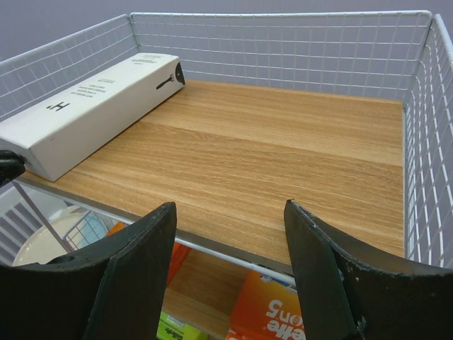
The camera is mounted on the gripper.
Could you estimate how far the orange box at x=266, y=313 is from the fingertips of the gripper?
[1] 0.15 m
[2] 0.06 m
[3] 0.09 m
1
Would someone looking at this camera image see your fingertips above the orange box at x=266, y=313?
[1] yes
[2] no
1
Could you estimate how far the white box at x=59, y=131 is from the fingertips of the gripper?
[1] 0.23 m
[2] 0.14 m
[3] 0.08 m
2
